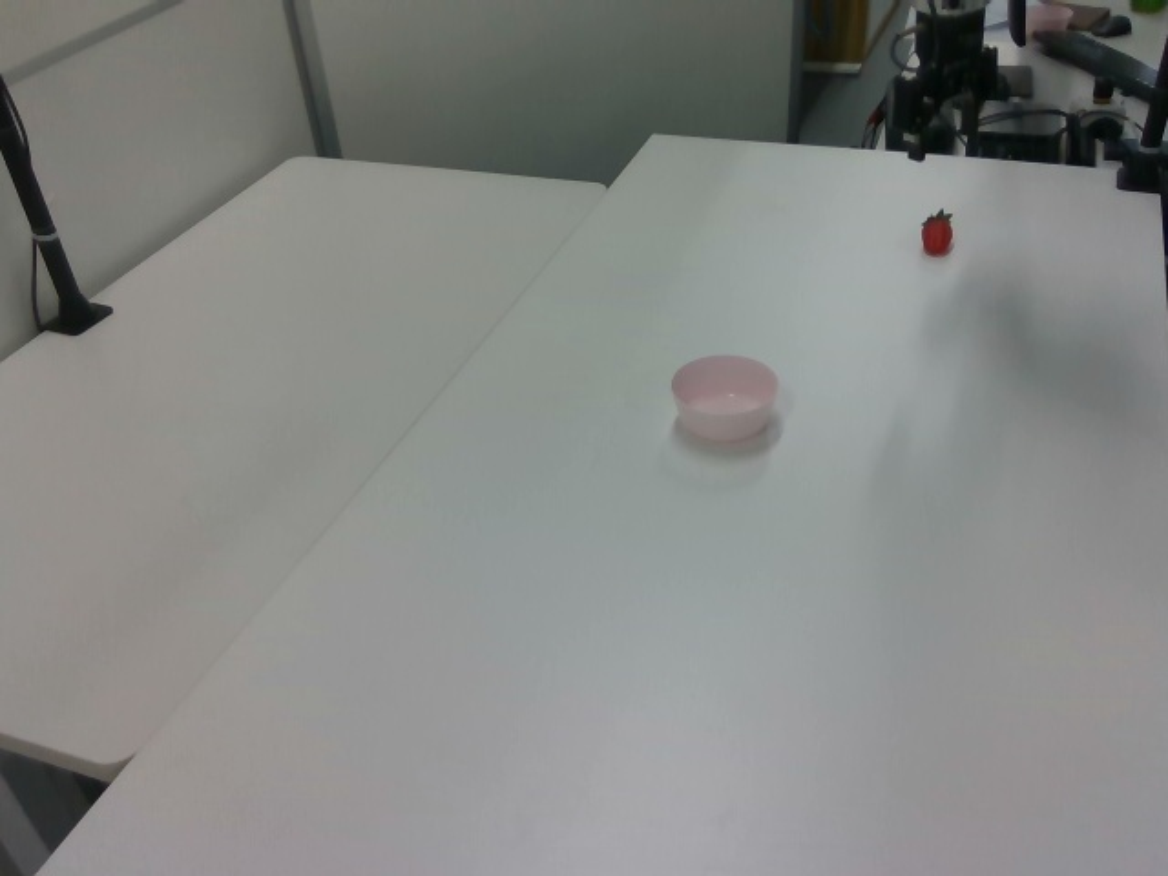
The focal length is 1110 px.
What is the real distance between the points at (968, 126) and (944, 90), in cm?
9.7
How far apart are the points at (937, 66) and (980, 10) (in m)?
0.07
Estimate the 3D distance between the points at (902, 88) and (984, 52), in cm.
12.4
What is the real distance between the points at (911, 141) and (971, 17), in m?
0.15
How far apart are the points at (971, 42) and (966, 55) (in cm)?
1.4
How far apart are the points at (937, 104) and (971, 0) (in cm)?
12.0
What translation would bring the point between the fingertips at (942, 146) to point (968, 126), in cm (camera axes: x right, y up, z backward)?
3.4, 2.7, -0.9
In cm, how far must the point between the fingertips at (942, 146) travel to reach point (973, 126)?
4.5
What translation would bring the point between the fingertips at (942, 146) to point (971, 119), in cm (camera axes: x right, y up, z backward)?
3.5, 3.3, 0.1
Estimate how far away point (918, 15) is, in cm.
125.3
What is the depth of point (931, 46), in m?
1.25
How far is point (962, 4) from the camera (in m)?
1.20
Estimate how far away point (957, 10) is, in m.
1.21
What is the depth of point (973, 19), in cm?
122.0
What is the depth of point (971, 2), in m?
1.20
